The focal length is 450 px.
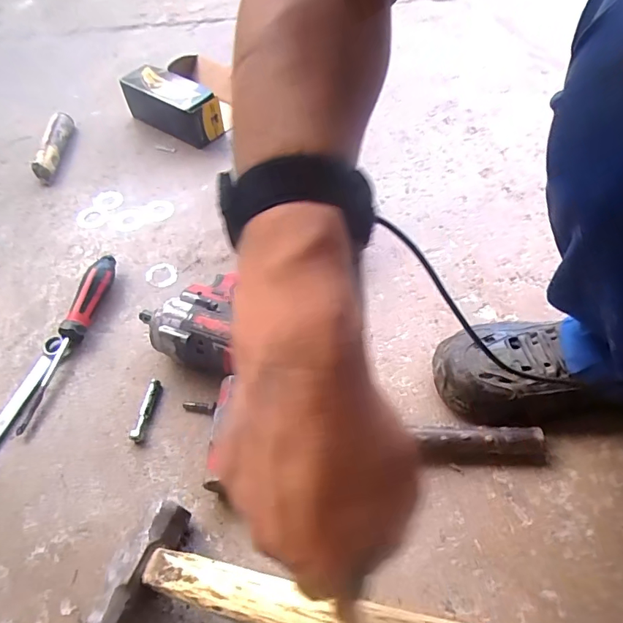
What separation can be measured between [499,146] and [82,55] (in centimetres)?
82.7

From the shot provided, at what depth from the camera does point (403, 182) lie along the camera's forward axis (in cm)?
69.7

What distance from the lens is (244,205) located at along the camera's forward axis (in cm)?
18.9

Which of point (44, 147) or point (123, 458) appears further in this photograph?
point (44, 147)

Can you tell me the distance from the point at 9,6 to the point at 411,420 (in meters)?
1.34

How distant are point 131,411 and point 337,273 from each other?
15.21 inches

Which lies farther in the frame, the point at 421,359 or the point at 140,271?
the point at 140,271

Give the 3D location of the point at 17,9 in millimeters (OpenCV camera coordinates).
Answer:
(-712, -732, 1093)

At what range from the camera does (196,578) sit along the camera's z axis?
0.33 metres

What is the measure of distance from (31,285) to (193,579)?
1.425ft

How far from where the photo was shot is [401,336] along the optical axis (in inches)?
20.93

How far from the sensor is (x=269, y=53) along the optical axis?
0.19 m

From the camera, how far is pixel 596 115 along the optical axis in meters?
0.17

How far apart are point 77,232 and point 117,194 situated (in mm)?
84

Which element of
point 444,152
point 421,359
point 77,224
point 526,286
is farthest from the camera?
point 444,152

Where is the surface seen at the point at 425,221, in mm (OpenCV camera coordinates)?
(164, -129, 645)

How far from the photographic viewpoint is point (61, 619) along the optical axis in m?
0.38

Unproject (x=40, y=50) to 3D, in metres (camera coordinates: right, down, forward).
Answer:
(-0.549, -0.528, 0.913)

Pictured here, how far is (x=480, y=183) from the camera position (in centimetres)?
69.3

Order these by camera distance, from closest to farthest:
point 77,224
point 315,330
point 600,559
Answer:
1. point 315,330
2. point 600,559
3. point 77,224

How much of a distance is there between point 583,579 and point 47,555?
47.0 cm

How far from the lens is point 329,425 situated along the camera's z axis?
0.560 feet

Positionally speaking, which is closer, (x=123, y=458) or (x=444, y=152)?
(x=123, y=458)
